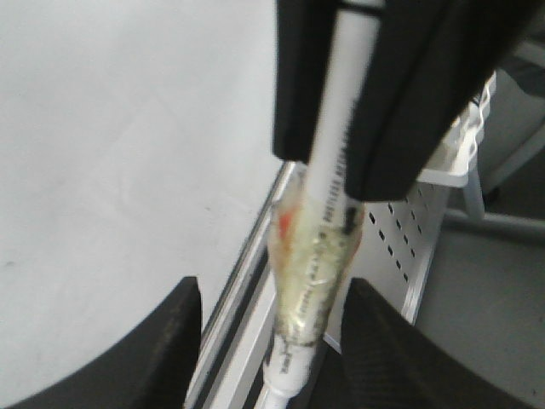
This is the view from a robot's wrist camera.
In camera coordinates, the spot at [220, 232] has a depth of 10.7 inches.
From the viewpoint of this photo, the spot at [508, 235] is 37.5 inches away.
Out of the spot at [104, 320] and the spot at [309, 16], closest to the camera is the spot at [309, 16].
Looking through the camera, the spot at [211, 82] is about 9.8 inches away.
